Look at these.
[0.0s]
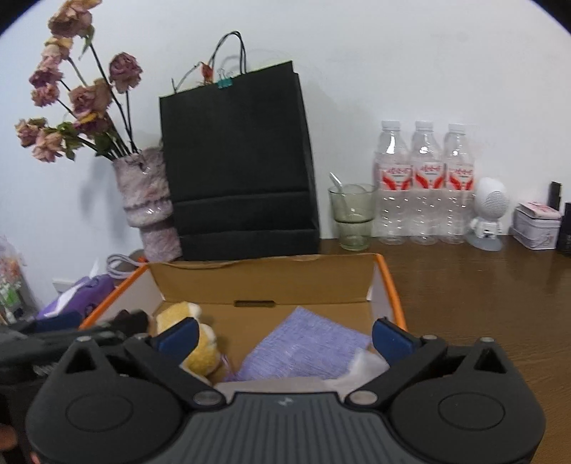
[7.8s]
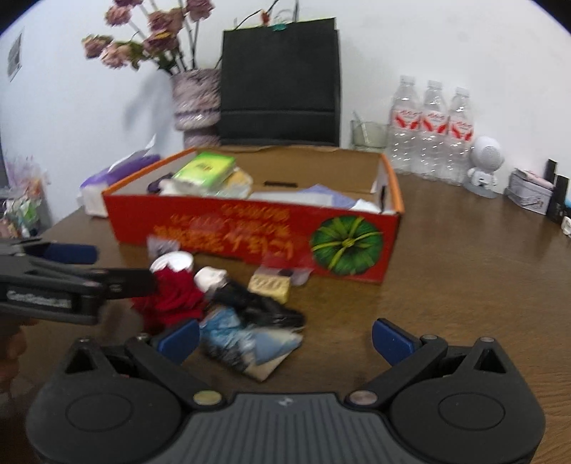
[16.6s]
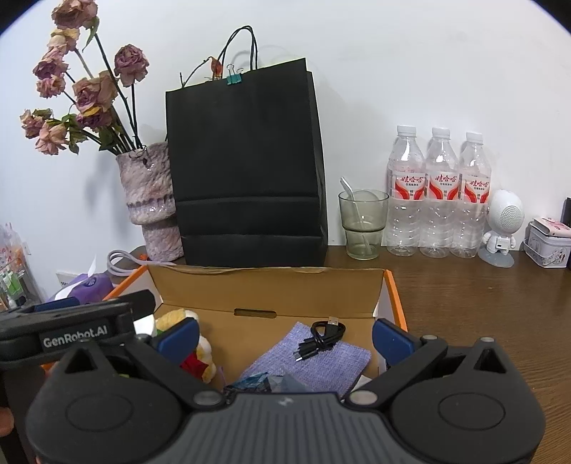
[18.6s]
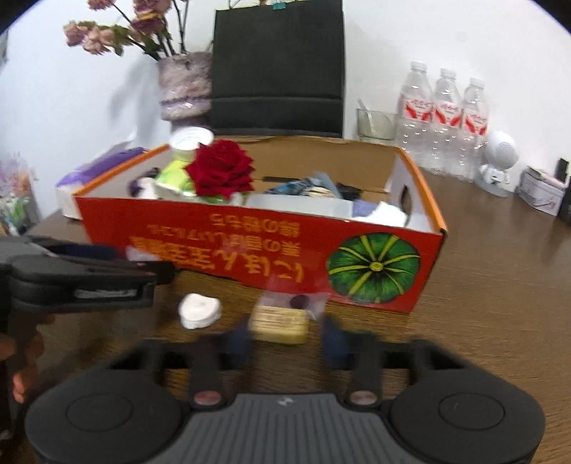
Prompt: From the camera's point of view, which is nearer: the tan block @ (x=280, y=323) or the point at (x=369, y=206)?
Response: the tan block @ (x=280, y=323)

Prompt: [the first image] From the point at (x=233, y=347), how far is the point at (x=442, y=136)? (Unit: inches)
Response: roughly 19.6 inches

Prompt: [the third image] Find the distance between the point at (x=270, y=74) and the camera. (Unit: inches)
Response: roughly 12.4 inches

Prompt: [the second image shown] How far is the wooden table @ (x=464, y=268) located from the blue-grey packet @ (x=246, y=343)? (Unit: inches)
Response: roughly 9.6 inches

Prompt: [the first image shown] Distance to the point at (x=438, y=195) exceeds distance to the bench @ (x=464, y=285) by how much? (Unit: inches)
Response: roughly 3.1 inches

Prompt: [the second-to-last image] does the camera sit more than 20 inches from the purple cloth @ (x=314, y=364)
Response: no

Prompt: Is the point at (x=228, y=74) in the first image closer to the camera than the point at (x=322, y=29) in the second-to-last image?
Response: no

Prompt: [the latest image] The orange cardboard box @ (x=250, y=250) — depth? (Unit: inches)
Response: roughly 7.1 inches

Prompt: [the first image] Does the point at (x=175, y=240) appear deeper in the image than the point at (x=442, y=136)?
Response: yes

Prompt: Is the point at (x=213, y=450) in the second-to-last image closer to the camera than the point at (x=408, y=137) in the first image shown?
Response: yes

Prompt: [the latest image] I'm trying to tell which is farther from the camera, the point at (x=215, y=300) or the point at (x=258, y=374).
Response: the point at (x=215, y=300)

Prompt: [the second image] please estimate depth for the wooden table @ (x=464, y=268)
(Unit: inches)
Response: roughly 9.8 inches

